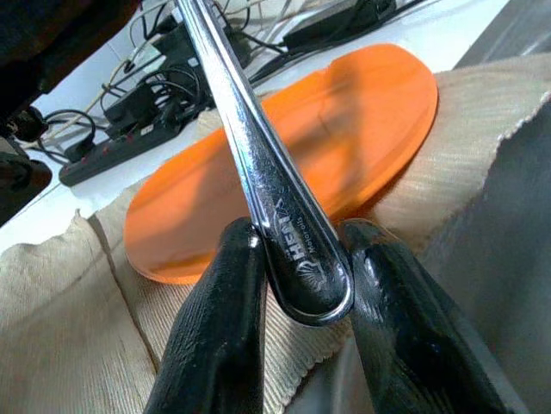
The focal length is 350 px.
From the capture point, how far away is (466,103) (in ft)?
0.511

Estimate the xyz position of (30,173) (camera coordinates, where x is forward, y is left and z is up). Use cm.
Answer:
(11.1, 7.9, 0.9)

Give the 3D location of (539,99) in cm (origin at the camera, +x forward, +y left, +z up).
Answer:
(12.9, -10.2, 3.8)

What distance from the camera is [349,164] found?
0.588 ft

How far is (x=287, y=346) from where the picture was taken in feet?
0.333

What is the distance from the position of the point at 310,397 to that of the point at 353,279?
0.128 ft

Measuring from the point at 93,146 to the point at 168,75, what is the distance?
18.5 cm

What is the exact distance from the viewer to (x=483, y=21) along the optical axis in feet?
0.863

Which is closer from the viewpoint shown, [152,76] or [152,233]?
[152,233]

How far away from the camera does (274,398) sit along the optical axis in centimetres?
9.5

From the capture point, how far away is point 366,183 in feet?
0.502

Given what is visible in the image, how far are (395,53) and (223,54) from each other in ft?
0.537

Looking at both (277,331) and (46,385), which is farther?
(46,385)

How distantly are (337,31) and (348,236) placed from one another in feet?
1.269

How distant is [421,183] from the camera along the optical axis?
13.4 cm

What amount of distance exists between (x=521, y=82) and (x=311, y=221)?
0.410ft

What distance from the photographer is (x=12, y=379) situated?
0.171 m

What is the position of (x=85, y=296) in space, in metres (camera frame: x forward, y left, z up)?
(0.205, 0.113, -0.057)

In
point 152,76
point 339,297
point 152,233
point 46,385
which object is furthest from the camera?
point 152,76

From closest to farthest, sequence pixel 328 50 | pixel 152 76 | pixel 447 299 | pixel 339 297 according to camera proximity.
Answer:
pixel 447 299, pixel 339 297, pixel 328 50, pixel 152 76

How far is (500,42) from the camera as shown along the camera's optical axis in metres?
0.222

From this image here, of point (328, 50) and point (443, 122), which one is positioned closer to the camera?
point (443, 122)

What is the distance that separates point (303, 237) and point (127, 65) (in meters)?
0.648
